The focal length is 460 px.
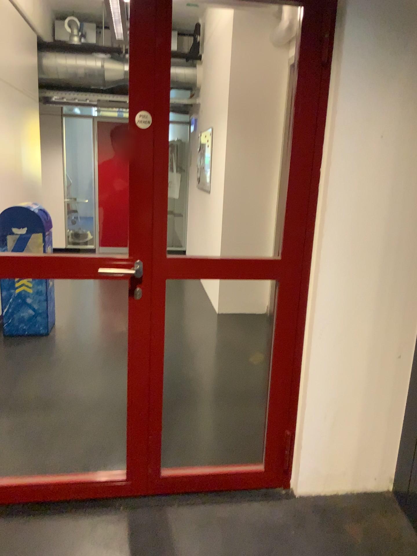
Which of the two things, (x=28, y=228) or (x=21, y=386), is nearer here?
(x=21, y=386)

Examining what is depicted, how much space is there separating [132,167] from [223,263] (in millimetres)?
541

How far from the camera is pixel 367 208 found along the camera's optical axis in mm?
1866

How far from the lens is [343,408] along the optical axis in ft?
6.79

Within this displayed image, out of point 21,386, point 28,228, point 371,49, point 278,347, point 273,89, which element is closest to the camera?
point 371,49

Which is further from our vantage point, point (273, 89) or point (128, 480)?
point (273, 89)

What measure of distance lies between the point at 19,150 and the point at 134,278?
11.3ft

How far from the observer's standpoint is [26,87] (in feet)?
15.8

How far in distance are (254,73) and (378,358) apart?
320 cm

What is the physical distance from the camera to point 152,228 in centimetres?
180

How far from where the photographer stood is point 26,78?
4.80 metres

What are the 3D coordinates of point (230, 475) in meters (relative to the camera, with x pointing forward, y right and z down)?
(2.13, 0.10, 0.92)

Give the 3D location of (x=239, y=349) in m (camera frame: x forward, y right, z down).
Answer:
(3.82, 0.24, 0.61)

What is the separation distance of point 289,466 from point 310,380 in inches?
18.1

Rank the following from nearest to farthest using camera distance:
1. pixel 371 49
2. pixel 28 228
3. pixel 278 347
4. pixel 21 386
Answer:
1. pixel 371 49
2. pixel 278 347
3. pixel 21 386
4. pixel 28 228

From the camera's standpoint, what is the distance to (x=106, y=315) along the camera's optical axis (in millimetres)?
4488

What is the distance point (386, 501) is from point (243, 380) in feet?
4.36

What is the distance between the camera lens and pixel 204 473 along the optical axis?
212cm

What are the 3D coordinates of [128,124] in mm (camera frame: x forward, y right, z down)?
(1708, -300, -563)

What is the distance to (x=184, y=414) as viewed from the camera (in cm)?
280

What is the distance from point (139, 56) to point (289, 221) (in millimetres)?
844

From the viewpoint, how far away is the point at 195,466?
7.07 feet
